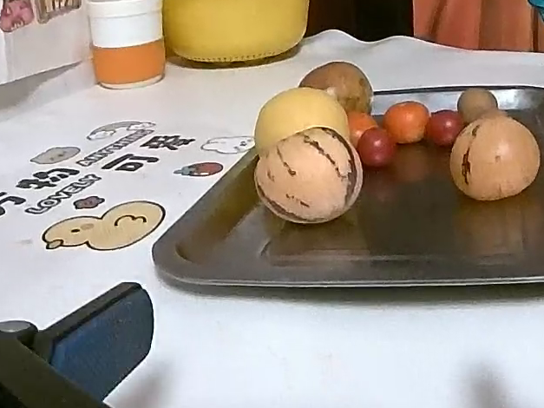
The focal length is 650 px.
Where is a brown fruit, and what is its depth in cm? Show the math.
Location: (496, 158)
Edges: (450, 172), (537, 143)
Size in the image = √((537 − 450)² + (172 − 143)²) = 92 px
True size ≈ 4.8 cm
Depth = focal length × true size ÷ size in the image = 650 × 4.8 ÷ 92 = 33.9 cm
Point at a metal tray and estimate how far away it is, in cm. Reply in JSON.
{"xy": [409, 229], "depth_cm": 30.7}
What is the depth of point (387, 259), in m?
0.275
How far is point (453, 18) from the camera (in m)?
1.045
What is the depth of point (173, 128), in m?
0.503
